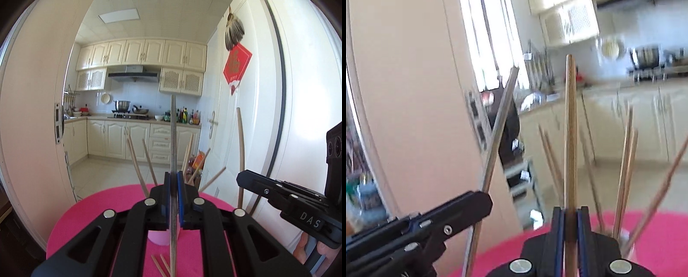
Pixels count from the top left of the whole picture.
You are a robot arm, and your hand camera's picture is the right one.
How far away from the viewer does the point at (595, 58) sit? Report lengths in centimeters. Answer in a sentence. Seen from the camera, the point at (595, 58) lies at a depth of 280.9 cm.
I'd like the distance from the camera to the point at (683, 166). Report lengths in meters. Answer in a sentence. The range from the camera to the point at (683, 166) is 1.923 m.
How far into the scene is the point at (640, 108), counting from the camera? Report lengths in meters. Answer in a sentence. From the lens, the point at (640, 108) is about 2.081 m away.
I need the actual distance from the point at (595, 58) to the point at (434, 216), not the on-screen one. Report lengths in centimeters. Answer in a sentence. Going straight from the point at (595, 58) to the point at (434, 216) covers 296.5 cm.
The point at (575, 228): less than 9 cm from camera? No.
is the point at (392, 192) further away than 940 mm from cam No.
